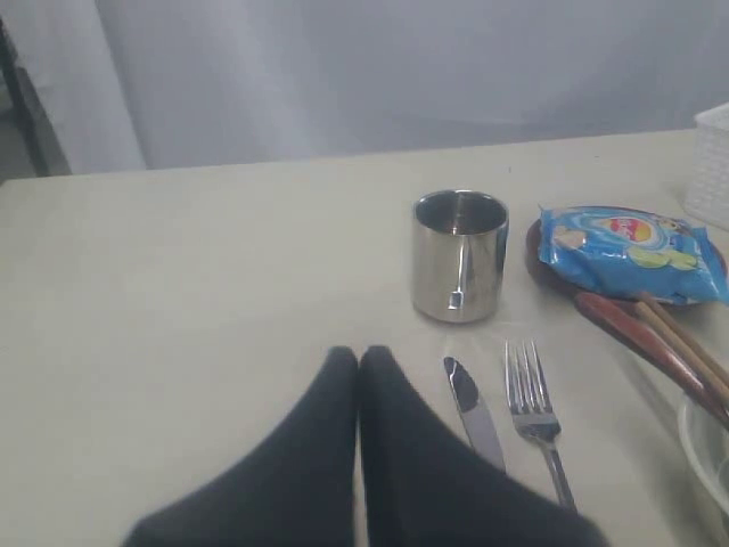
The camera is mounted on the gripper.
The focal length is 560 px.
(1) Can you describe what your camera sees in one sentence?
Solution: A pale tabletop holds a shiny metal cup, a knife, a fork, a blue snack packet on a brown plate and some long brown handles near a bowl, with dark gripper fingers in the foreground.
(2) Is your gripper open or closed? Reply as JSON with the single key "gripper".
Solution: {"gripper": "closed"}
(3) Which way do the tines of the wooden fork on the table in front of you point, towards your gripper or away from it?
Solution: The fork is metal; its tines point away.
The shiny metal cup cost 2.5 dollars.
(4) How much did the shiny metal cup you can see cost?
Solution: The shiny metal cup cost 2.5 dollars.
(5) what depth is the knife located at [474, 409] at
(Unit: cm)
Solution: About 34.6 cm
